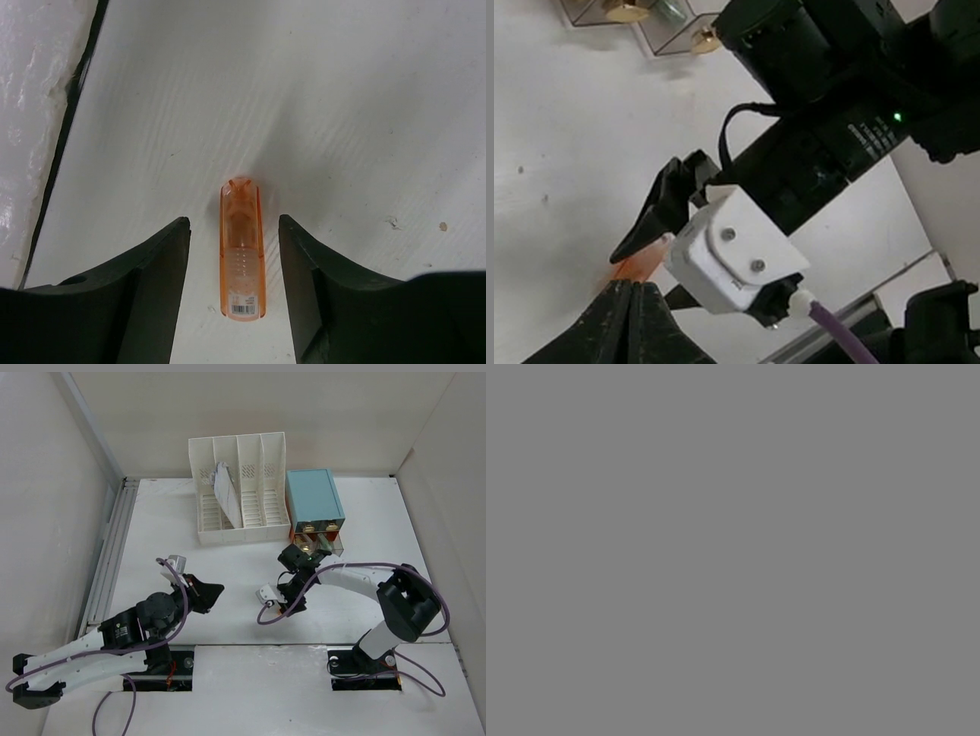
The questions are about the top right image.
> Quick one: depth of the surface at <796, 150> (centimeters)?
Somewhere near 31.7 cm.
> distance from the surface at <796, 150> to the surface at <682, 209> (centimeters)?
Estimated: 7.3 cm.
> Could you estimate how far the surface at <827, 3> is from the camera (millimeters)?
281 mm or so.
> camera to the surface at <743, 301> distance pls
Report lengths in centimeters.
Depth: 25.6 cm.
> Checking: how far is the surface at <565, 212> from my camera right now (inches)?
It's roughly 16.4 in from the lens.
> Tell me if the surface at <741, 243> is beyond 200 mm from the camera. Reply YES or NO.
YES
